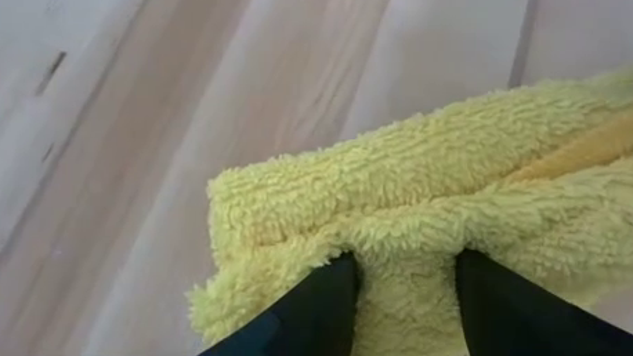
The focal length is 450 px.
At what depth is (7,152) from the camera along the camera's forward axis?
12.8 cm

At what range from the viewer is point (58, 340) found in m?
0.110

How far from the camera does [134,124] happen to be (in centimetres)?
12.6

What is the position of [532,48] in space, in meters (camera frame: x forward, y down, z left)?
(0.119, -0.036, -0.060)

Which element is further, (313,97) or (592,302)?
(313,97)

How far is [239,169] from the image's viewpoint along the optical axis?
11.6cm

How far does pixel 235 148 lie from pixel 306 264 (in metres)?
0.038

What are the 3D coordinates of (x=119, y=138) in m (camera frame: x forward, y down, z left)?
(0.125, -0.010, 0.052)

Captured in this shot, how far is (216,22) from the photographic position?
13.3 centimetres

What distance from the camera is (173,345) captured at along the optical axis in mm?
107

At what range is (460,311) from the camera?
0.097m

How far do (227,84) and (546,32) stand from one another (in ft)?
0.294

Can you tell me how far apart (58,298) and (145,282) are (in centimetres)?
2.2

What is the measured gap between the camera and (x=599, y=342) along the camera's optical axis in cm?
5.7

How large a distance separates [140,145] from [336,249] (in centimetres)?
6.1

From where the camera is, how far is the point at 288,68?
0.126 metres

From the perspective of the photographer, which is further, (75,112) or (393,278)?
(75,112)

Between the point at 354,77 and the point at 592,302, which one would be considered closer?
the point at 592,302

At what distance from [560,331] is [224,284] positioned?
6.9 centimetres

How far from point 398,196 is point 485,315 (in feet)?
0.115

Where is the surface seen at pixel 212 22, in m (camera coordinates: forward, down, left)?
(0.133, -0.045, 0.030)
